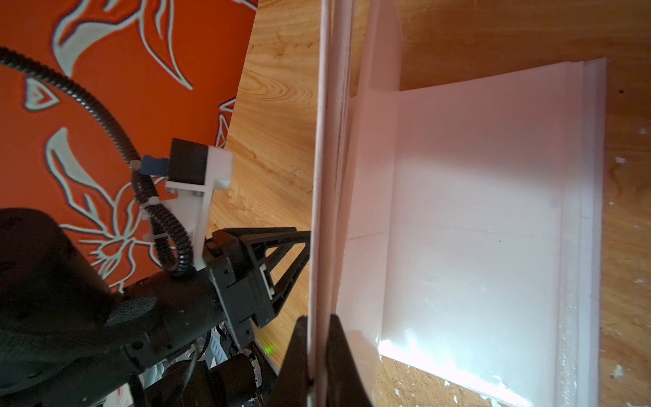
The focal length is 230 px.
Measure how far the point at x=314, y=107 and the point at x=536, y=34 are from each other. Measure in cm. 23.0 cm
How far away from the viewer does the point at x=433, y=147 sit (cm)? 21.7 cm
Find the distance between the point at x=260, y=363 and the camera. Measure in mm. 362 mm
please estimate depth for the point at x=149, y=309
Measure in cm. 16.0 cm
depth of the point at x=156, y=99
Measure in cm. 41.4 cm
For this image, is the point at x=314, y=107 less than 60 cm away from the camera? Yes
